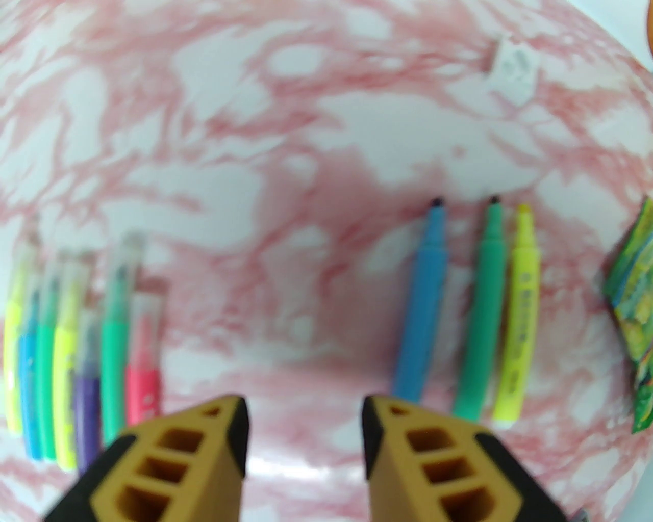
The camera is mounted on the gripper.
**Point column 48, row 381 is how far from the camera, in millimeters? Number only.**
133

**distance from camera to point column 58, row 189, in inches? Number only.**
6.2

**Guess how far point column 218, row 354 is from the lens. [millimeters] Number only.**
150

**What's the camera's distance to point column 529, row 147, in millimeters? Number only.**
168

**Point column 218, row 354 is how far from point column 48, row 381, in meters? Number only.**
0.106

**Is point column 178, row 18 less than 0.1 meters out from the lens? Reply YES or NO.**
NO

